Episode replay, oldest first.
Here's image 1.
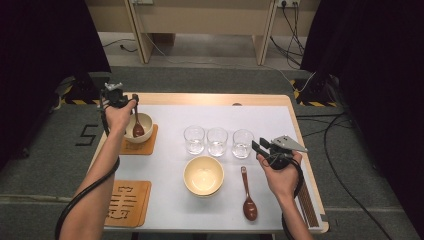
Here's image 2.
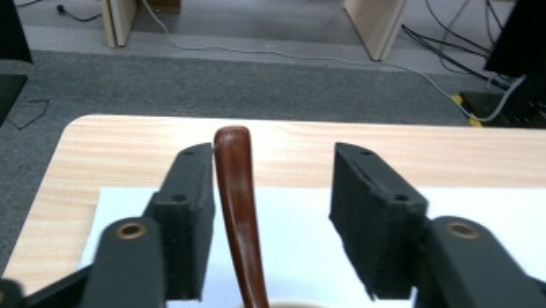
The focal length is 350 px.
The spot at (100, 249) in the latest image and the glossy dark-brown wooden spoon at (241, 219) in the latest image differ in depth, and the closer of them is the spot at (100, 249) in the latest image.
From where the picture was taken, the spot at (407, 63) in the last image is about 1736 mm away.
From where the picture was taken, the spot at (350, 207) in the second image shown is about 94 mm away.
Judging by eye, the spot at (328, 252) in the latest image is 245 mm from the camera.
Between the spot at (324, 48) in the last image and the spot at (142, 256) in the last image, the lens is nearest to the spot at (142, 256) in the last image.
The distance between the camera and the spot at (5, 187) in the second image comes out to 938 mm.
